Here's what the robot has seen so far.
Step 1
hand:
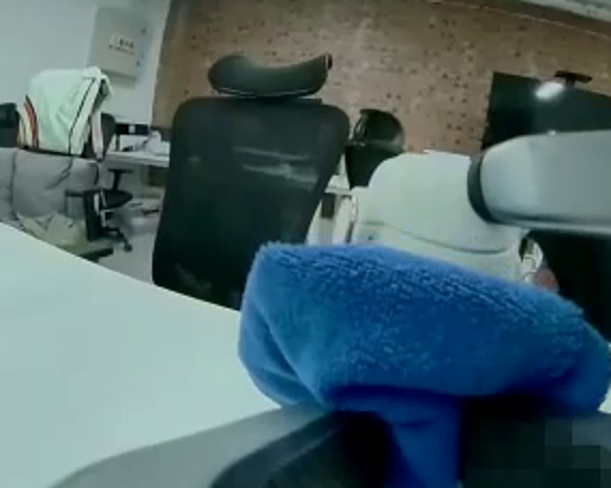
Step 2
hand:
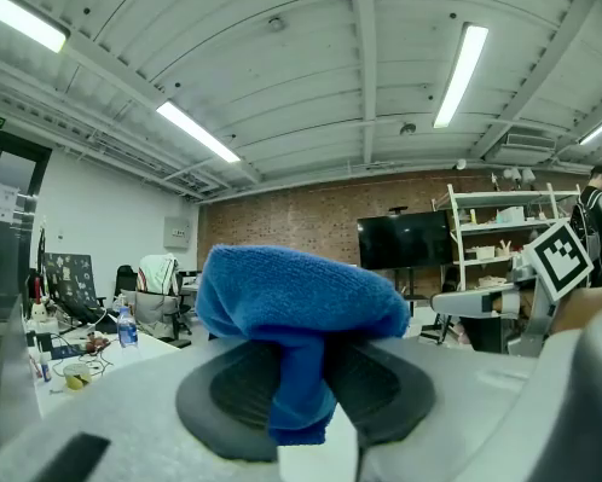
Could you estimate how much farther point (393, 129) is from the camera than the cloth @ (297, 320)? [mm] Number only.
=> 2123
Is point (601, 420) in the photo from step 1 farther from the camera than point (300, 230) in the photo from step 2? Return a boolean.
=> False
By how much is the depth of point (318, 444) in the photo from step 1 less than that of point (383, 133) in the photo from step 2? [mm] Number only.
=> 2219
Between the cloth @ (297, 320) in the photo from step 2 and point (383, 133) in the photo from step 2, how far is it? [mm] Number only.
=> 2985
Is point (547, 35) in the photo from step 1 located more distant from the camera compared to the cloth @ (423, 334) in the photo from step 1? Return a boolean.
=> True
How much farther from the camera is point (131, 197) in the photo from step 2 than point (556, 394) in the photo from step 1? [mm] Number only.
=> 2371
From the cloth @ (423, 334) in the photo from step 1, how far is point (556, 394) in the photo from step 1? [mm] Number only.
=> 42
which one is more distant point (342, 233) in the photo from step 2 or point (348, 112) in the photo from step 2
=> point (342, 233) in the photo from step 2
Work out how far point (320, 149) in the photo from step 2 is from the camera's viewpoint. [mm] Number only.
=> 2734
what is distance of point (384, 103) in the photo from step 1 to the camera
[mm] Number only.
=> 2525
